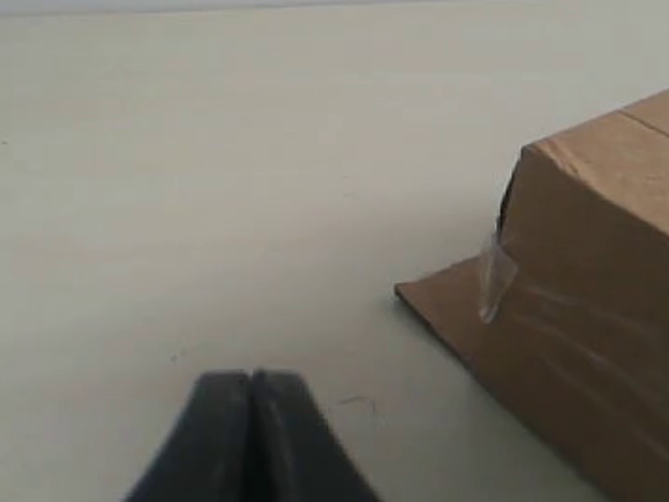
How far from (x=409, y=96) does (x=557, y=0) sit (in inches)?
7.42

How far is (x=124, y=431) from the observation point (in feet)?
1.142

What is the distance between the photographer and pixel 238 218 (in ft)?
1.505

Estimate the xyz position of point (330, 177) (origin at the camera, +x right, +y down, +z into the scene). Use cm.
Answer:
(-0.2, -4.0, 49.2)

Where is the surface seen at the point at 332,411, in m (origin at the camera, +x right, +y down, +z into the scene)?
(-0.001, 0.061, 0.361)

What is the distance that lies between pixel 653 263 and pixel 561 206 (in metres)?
0.036

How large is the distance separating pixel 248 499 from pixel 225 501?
1.2cm

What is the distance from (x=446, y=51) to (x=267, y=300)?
279mm

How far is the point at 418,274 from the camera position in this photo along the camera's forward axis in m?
0.429

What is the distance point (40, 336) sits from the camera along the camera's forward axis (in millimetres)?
387

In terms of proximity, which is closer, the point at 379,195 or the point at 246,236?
the point at 246,236

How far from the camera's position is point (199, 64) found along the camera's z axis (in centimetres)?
59.5

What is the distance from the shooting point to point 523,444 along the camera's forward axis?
35.2cm

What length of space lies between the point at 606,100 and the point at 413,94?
11.4 cm

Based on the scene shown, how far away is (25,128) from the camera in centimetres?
52.5

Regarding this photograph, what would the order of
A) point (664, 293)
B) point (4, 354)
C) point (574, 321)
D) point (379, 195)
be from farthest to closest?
point (379, 195)
point (4, 354)
point (574, 321)
point (664, 293)

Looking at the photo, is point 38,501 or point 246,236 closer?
point 38,501

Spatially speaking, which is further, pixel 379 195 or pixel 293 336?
pixel 379 195

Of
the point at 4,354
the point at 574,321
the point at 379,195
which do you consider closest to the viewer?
the point at 574,321

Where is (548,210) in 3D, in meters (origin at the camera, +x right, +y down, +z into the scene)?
(0.070, -0.014, 0.314)

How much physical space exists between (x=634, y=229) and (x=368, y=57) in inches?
13.71

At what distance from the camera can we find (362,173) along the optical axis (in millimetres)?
494

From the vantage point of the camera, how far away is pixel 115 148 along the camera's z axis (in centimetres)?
50.9
